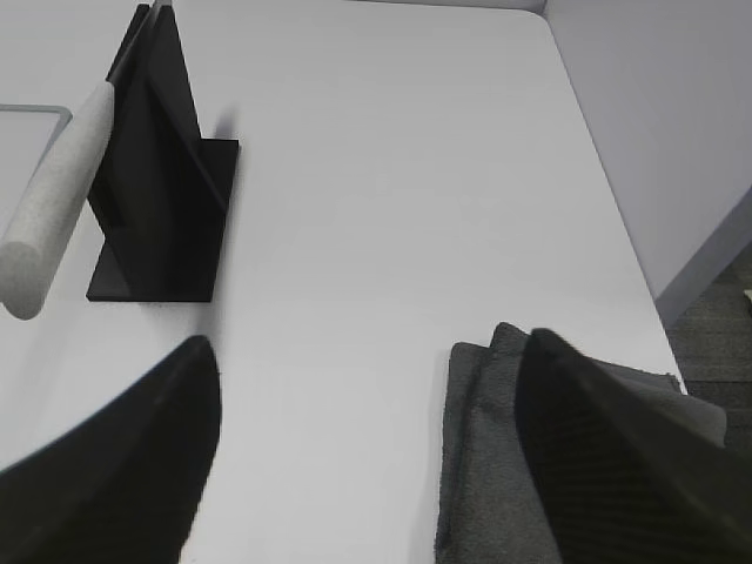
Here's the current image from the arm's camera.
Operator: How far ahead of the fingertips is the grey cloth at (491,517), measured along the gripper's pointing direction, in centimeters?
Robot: around 11.5 cm
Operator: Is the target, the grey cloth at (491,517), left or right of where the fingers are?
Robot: right
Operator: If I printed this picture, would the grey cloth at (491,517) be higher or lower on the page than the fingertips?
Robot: lower
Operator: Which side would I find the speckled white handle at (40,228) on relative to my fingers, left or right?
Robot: left
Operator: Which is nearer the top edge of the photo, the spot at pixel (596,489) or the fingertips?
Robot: the fingertips
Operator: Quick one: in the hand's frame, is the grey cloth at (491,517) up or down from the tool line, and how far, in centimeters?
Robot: 17.0 cm down
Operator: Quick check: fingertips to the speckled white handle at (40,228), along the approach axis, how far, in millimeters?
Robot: around 115 mm
